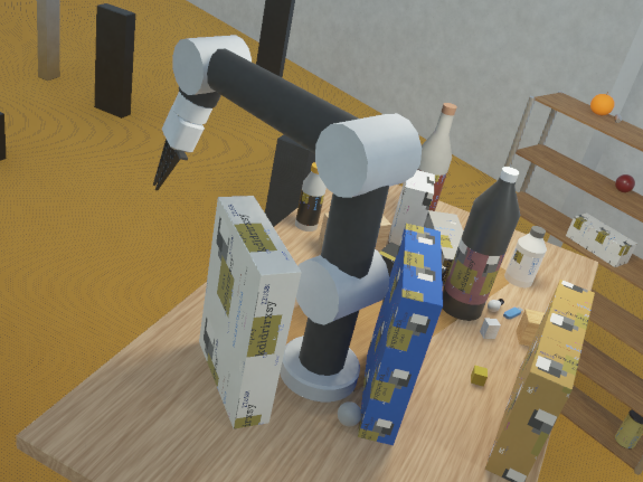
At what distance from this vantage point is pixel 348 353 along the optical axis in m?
1.213

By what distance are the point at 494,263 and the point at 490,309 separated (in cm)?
14.0

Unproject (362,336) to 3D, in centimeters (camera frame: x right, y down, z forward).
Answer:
(7.6, 17.5, 131.8)

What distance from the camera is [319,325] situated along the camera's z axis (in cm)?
111.0

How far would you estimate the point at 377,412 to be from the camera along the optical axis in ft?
3.519

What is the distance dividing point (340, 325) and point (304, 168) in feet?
4.787

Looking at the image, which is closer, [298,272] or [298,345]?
[298,272]

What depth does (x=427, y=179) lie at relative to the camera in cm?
155.6

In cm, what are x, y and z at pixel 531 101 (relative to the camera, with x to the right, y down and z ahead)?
(65.9, -43.8, 226.8)

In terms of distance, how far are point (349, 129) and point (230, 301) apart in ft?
1.007

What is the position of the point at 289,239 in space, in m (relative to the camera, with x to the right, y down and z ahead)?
(-0.070, -0.002, 1.549)

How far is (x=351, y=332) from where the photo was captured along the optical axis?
113.2 cm

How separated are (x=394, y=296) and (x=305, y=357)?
7.70 inches

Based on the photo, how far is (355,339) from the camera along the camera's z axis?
1305mm

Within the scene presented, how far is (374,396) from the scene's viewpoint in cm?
105.8

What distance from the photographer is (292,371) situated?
3.770ft

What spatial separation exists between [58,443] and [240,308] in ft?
1.029

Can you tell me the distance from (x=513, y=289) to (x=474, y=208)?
1.016ft

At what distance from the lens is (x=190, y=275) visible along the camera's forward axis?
2.716m
